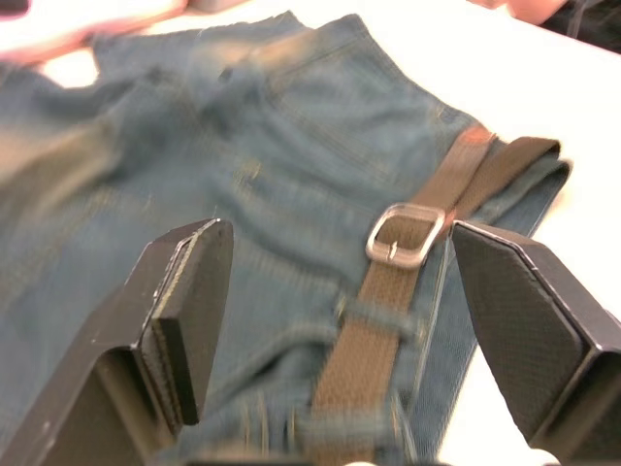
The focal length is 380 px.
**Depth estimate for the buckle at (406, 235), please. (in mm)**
Close to 245 millimeters.

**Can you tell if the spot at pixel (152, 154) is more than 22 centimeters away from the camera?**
yes

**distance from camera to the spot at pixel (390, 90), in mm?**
Somewhere near 400 millimeters.

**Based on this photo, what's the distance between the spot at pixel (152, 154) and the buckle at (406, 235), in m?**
It comes to 0.201 meters.

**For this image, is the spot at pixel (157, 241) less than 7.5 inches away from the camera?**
yes

